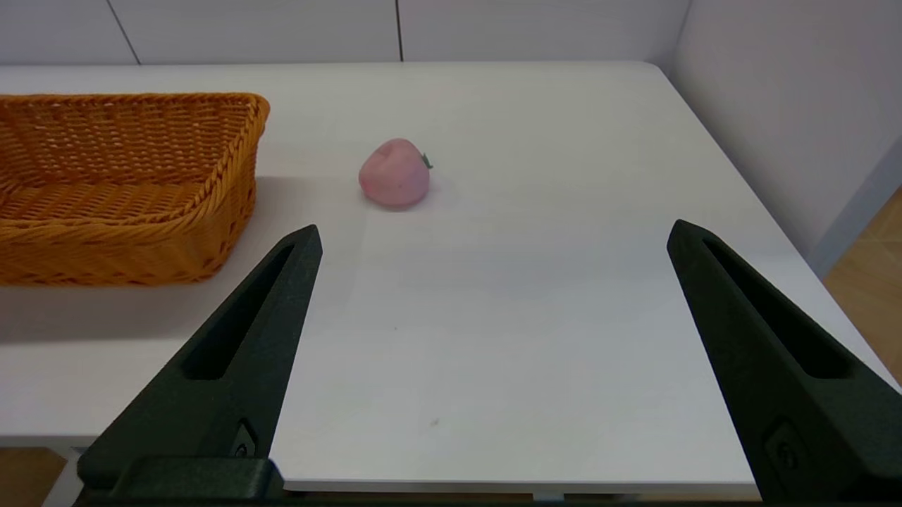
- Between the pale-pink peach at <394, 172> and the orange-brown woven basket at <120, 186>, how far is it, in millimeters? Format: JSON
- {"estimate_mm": 280}
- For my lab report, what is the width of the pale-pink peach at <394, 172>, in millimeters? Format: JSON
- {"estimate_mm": 63}
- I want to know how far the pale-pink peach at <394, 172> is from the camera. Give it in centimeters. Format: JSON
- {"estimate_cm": 41}
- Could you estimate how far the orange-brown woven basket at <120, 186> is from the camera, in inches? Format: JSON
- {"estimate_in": 18}
